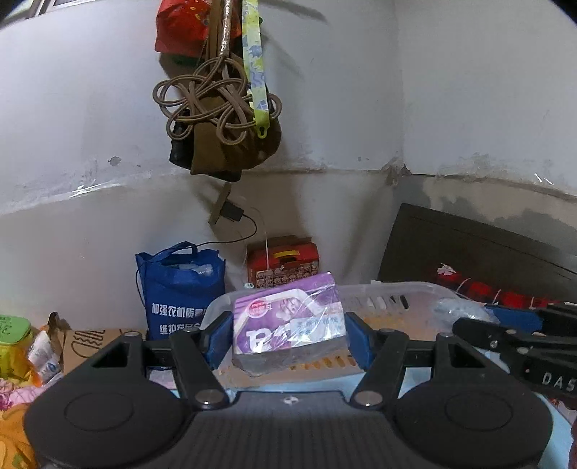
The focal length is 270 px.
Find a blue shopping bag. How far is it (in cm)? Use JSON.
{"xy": [180, 296], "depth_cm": 70.1}
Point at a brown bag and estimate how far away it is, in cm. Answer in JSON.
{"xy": [224, 119], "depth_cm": 53.4}
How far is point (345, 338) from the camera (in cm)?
13.0
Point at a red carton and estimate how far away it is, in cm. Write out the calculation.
Pixel: (285, 260)
Endpoints: (246, 266), (318, 255)
Span in the image = sqrt((318 - 246)^2 + (266 - 255)^2) = 73 px
Actual span: about 28.0 cm
Distance = focal length * actual span / span in the image = 270 * 28.0 / 73 = 103.6 cm
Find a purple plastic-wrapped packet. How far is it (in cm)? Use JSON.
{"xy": [289, 318], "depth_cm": 13.9}
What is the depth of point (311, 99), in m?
0.874
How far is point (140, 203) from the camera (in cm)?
70.5
